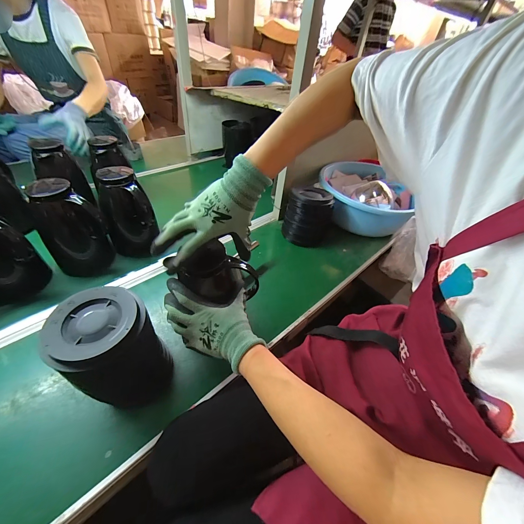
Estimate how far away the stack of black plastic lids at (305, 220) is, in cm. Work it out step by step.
Endpoints: (308, 186), (308, 247)
True size: about 19.8 cm
Size in pixels = 247 - 186 = 61 px
Focal length: about 240 px
Distance from the camera = focal length * true size / size in pixels = 240 * 19.8 / 61 = 77.9 cm
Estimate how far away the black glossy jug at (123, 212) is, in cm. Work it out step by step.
Endpoints: (111, 166), (143, 257)
True size: about 25.7 cm
Size in pixels = sqrt((143 - 111)^2 + (257 - 166)^2) = 96 px
Distance from the camera = focal length * true size / size in pixels = 240 * 25.7 / 96 = 64.2 cm
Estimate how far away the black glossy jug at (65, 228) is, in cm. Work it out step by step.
Endpoints: (49, 178), (89, 277)
True size: about 25.9 cm
Size in pixels = sqrt((89 - 49)^2 + (277 - 178)^2) = 107 px
Distance from the camera = focal length * true size / size in pixels = 240 * 25.9 / 107 = 58.1 cm
